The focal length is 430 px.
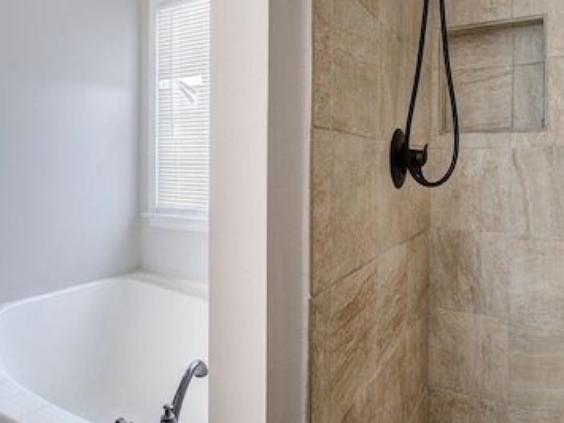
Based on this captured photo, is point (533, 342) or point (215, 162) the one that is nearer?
point (215, 162)

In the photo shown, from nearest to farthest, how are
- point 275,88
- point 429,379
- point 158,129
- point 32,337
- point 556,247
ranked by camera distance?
point 275,88
point 556,247
point 429,379
point 32,337
point 158,129

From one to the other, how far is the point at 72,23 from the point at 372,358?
2188 mm

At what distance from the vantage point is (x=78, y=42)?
2.24 meters

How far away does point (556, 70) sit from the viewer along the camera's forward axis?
53.9 inches

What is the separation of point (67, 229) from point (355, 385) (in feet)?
6.07

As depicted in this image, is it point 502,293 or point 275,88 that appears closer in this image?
point 275,88

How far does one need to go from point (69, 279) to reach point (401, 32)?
6.72ft

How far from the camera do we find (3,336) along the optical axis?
199cm

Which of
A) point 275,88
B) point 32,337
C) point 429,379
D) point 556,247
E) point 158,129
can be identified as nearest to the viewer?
point 275,88

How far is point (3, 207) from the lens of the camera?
6.65 ft

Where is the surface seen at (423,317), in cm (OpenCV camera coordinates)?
(52, 38, 159)

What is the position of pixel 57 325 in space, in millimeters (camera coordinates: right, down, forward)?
(-1103, 547, 2236)

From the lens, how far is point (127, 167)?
2.61m

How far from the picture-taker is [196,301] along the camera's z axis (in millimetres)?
2286

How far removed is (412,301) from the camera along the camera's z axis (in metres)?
1.44

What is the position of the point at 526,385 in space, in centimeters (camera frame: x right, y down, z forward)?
(86, 60, 153)

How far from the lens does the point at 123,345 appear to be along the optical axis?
7.91ft

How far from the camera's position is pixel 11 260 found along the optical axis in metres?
2.08

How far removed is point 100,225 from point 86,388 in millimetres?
830

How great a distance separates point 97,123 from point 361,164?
1.89 m

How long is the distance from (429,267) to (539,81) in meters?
0.79

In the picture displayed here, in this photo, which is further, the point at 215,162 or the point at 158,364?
the point at 158,364
